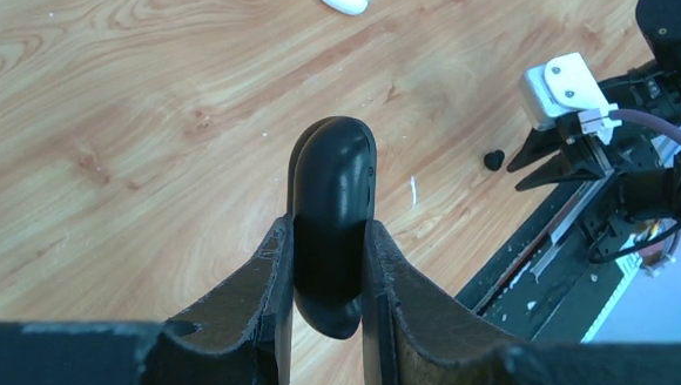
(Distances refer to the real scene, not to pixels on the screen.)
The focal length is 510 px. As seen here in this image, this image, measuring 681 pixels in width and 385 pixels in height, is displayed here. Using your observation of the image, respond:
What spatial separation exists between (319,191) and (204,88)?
0.310m

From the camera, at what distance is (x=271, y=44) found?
45.0 centimetres

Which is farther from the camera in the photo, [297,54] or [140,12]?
[297,54]

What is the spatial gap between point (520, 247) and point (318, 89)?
0.957ft

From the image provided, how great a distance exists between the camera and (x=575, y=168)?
1.300ft

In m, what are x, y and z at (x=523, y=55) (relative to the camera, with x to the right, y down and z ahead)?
(0.222, -0.166, 0.611)

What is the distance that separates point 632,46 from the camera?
73.0 cm

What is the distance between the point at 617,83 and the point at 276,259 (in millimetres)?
387

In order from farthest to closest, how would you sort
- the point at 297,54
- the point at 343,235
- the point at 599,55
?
1. the point at 599,55
2. the point at 297,54
3. the point at 343,235

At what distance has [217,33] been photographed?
16.79 inches

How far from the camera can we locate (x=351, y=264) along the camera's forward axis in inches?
5.59

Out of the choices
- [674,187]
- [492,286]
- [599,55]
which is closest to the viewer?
[492,286]

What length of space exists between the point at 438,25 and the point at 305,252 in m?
0.470

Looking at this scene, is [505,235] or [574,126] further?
[505,235]

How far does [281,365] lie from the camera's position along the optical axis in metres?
0.104

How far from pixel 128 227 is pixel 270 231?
0.932 ft

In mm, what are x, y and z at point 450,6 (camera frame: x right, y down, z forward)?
(123, -209, 562)

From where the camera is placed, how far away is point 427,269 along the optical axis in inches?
19.85

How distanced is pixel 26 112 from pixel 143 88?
8.3 cm

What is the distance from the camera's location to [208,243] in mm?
403

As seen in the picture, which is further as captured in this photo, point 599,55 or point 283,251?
point 599,55

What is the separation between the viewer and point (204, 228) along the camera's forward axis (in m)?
0.403

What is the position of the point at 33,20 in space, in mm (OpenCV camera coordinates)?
(-224, -125, 359)
